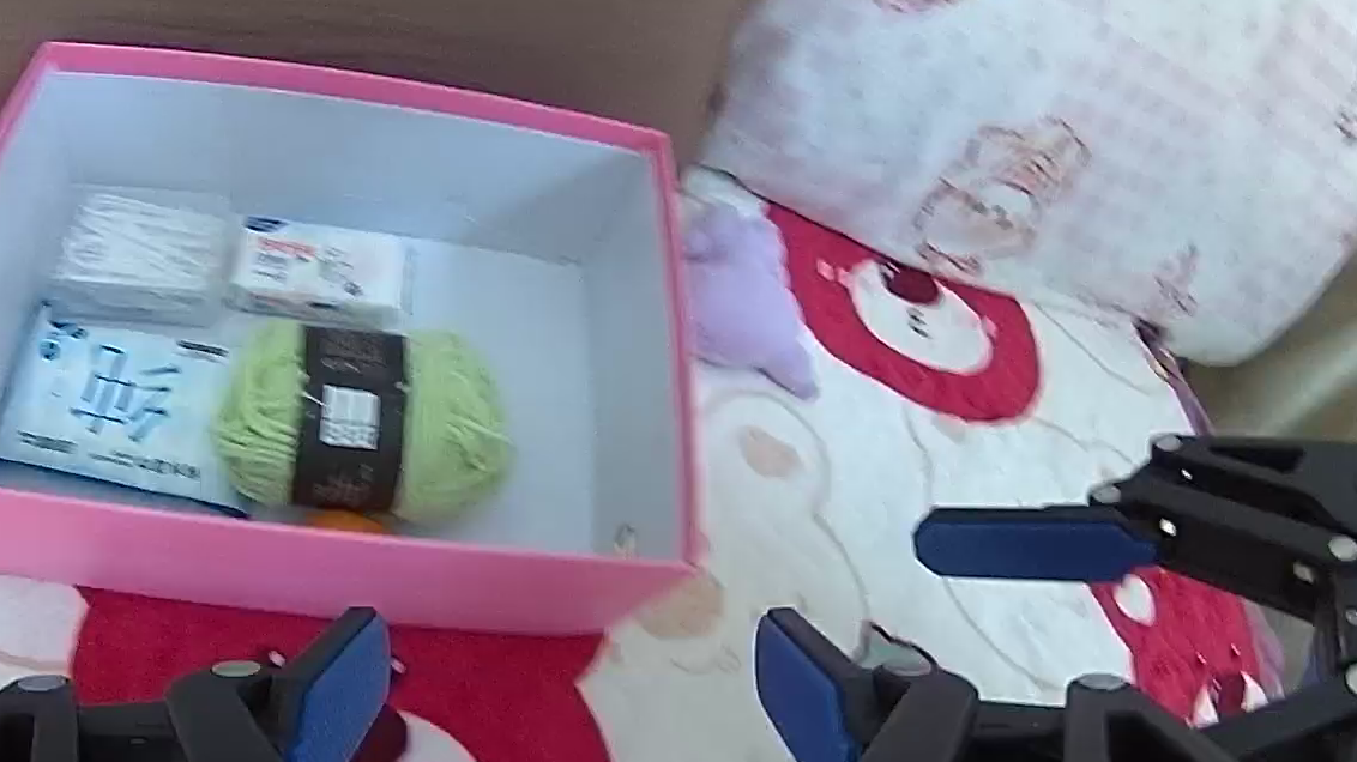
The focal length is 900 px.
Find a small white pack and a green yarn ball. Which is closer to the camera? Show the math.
Small white pack: pixel (323, 272), depth ~ 40.6 cm
Green yarn ball: pixel (365, 428), depth ~ 32.7 cm
Depths: 32.7 < 40.6
Closer to the camera: green yarn ball
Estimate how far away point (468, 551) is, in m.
0.28
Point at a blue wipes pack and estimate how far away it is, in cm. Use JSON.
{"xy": [107, 410], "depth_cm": 34.8}
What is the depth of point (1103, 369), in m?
0.59
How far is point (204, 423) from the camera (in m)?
0.36
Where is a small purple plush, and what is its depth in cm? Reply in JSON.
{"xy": [748, 302], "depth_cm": 46.1}
